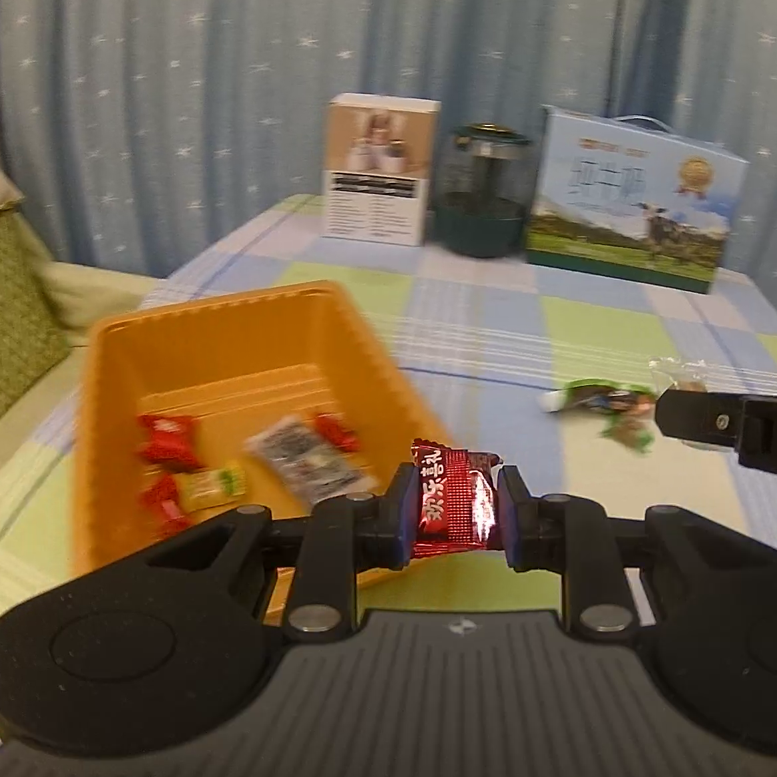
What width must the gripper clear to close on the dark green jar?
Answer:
I'd say 10.5 cm.
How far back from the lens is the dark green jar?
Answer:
Depth: 61.4 cm.
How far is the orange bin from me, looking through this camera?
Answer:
Depth: 38.4 cm.
